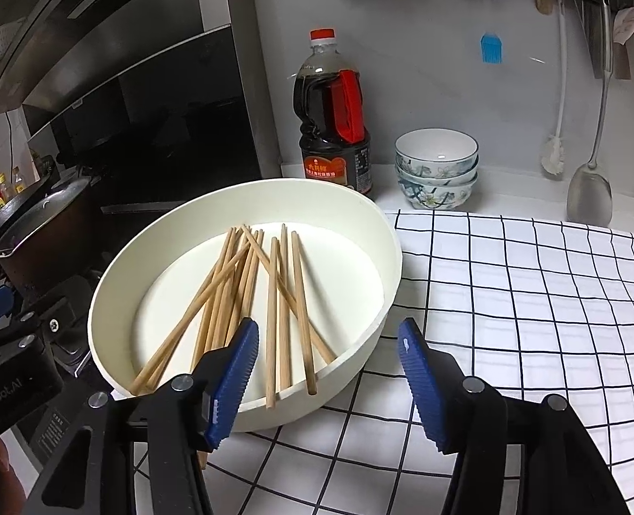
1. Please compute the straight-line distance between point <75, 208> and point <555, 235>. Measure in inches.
23.8
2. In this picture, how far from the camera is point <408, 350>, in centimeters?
10.3
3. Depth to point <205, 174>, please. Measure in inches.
19.1
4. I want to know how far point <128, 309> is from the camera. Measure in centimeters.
27.4
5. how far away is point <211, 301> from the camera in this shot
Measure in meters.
0.275
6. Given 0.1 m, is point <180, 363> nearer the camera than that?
no
